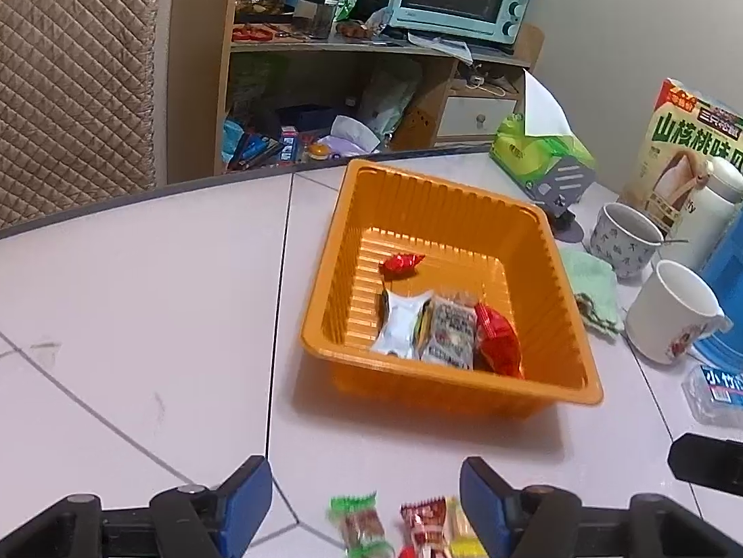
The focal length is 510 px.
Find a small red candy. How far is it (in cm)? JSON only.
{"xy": [402, 263], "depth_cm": 46.6}
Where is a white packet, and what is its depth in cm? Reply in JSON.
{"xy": [400, 324], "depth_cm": 40.0}
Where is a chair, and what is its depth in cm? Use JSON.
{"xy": [56, 91], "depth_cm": 77.7}
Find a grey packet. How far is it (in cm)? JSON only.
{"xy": [448, 337], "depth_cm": 40.3}
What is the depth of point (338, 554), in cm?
29.0
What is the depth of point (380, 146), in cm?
123.1
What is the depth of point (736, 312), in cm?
46.6
